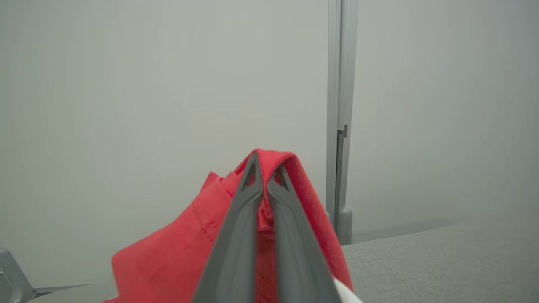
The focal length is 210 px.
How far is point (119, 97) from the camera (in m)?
0.465
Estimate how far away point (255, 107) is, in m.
0.509
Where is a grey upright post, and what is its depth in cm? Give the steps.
Location: (339, 105)
Endpoints: (327, 122), (351, 122)
Apparent span = 351 − 327 = 24 px
Actual span ≈ 6.6 cm
Distance from the camera = focal length × actual span / apparent span = 210 × 6.6 / 24 = 57.8 cm
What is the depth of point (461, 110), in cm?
57.1
